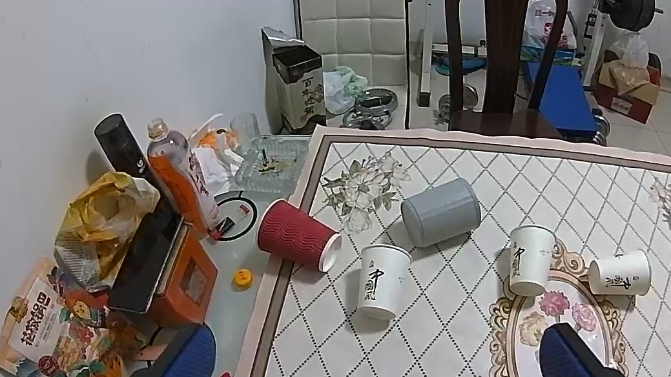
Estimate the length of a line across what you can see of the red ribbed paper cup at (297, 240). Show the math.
True size: about 7.3 cm
Opposite edges: (289, 260), (308, 215)
Apparent size = sqrt((308 - 289)^2 + (260 - 215)^2) = 49 px
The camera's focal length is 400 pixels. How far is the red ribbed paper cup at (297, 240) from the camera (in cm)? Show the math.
Depth = focal length * true size / apparent size = 400 * 7.3 / 49 = 59.6 cm
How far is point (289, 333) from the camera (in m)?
0.542
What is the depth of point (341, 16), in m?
1.346
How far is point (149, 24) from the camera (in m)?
0.597
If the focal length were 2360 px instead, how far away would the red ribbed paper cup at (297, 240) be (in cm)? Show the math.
Depth = focal length * true size / apparent size = 2360 * 7.3 / 49 = 351.6 cm
